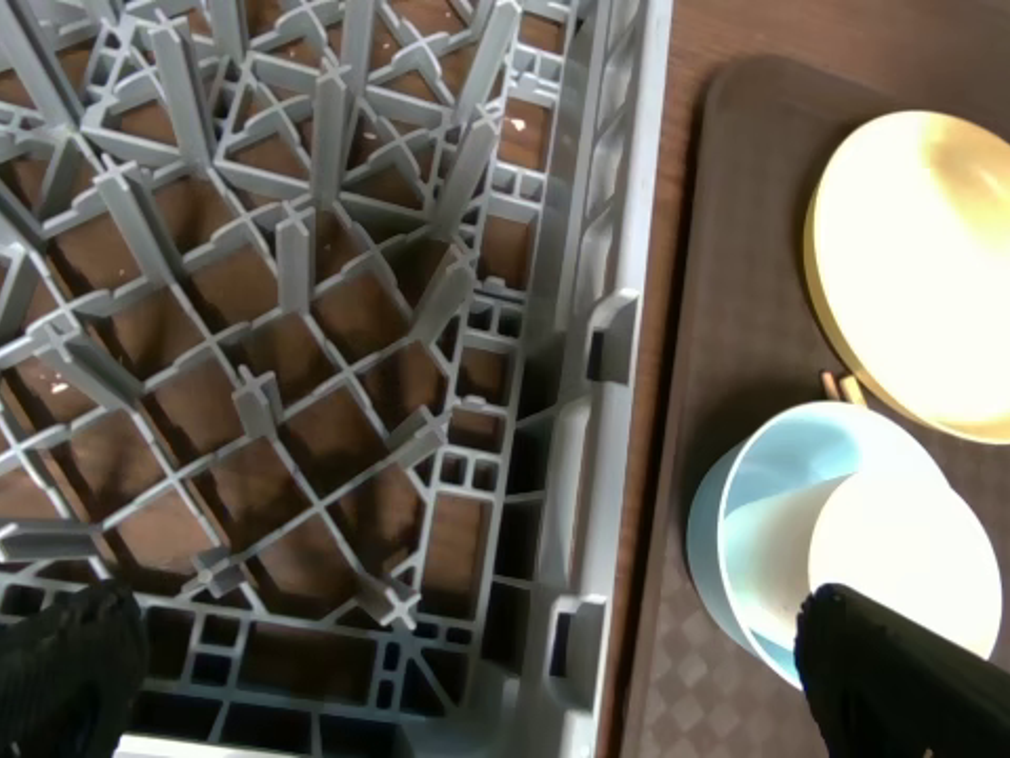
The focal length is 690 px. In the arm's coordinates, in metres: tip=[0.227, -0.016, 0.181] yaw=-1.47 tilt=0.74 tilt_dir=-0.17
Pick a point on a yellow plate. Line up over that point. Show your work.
Yellow plate: at (952, 272)
Going straight down, the gripper lands at: (347, 577)
Gap right in the picture ≈ 0.323 m
Gap up in the picture ≈ 0.162 m
Picture right, in the arm's axes = (cos(yaw), sin(yaw)) = (cos(-1.47), sin(-1.47)) = (0.101, -0.995)
Picture up, in the arm's axes = (-sin(yaw), cos(yaw)) = (0.995, 0.101)
Move = gap right · picture right + gap up · picture up = 0.323 · (0.101, -0.995) + 0.162 · (0.995, 0.101) = (0.194, -0.305) m
Goal = tip + move = (0.227, -0.016) + (0.194, -0.305) = (0.421, -0.321) m
Distance to move = √(0.194² + (-0.305)²) = 0.361 m
Lined up before moving (within 0.02 m)? 0.361 ≥ 0.02, so no
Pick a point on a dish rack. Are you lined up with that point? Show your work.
Dish rack: at (217, 177)
Going straight down, the gripper lands at: (347, 577)
Gap right in the picture ≈ -0.063 m
Gap up in the picture ≈ 0.164 m
Picture right, in the arm's axes = (cos(yaw), sin(yaw)) = (cos(-1.47), sin(-1.47)) = (0.101, -0.995)
Picture up, in the arm's axes = (-sin(yaw), cos(yaw)) = (0.995, 0.101)
Move = gap right · picture right + gap up · picture up = -0.063 · (0.101, -0.995) + 0.164 · (0.995, 0.101) = (0.157, 0.079) m
Goal = tip + move = (0.227, -0.016) + (0.157, 0.079) = (0.384, 0.063) m
Distance to move = √(0.157² + 0.079²) = 0.176 m
Lined up (within 0.02 m)? 0.176 ≥ 0.02, so no
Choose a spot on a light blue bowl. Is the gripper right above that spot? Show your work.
Light blue bowl: at (825, 441)
Going straight down, the gripper lands at: (347, 577)
Gap right in the picture ≈ 0.205 m
Gap up in the picture ≈ 0.060 m
Picture right, in the arm's axes = (cos(yaw), sin(yaw)) = (cos(-1.47), sin(-1.47)) = (0.101, -0.995)
Picture up, in the arm's axes = (-sin(yaw), cos(yaw)) = (0.995, 0.101)
Move = gap right · picture right + gap up · picture up = 0.205 · (0.101, -0.995) + 0.060 · (0.995, 0.101) = (0.080, -0.198) m
Goal = tip + move = (0.227, -0.016) + (0.080, -0.198) = (0.307, -0.214) m
Distance to move = √(0.080² + (-0.198)²) = 0.214 m
Lined up (within 0.02 m)? 0.214 ≥ 0.02, so no
